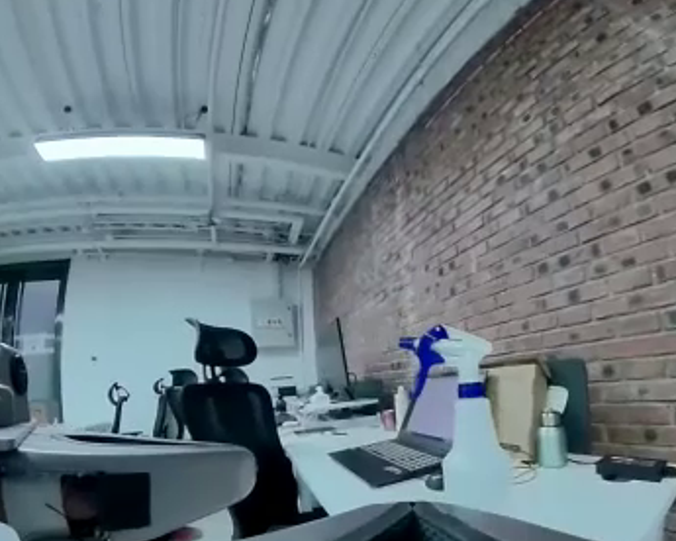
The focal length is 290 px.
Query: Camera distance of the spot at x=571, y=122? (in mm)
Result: 766
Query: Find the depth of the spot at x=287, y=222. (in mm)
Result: 3172
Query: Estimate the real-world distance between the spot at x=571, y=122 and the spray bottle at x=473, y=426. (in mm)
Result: 1023
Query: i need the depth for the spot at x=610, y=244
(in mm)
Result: 603
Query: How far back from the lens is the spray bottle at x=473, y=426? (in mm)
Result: 255
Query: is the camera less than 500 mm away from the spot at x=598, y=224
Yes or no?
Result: no
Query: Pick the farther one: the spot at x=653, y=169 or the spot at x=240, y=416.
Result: spot at x=240, y=416
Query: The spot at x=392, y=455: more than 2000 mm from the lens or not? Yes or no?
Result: no
